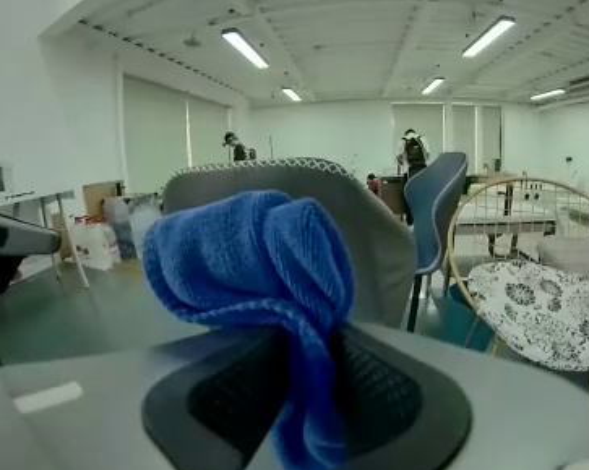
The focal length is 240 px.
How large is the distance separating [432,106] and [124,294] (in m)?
5.997

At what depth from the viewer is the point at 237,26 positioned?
2482 millimetres

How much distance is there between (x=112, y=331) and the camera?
1.234 m

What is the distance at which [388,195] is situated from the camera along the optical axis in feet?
12.343

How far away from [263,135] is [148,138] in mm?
2798

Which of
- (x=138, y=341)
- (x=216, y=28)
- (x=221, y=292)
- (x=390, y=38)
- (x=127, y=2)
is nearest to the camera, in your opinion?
(x=221, y=292)

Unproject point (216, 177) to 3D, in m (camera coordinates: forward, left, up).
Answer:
(0.301, 0.100, 0.072)

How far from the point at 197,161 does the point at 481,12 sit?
17.565 feet

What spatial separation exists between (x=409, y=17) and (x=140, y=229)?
4.276 metres

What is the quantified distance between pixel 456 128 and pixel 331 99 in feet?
9.528

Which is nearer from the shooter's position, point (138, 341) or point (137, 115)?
point (138, 341)

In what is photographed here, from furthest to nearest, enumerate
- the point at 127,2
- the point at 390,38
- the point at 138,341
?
the point at 390,38
the point at 127,2
the point at 138,341

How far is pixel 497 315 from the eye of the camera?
0.409 m

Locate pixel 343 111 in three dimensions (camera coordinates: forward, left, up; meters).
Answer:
(4.926, -1.067, 2.746)

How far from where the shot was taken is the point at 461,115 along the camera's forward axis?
429.1 centimetres

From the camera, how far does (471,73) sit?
3.648 m

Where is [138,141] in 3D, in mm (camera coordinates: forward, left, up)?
(3291, 2431, 1365)

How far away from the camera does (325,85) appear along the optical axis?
4707mm

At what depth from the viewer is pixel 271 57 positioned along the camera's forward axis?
354.3cm

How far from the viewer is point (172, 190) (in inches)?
13.19

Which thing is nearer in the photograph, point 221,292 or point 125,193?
point 221,292

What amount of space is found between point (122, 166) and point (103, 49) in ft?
5.201

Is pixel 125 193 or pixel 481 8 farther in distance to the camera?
pixel 125 193
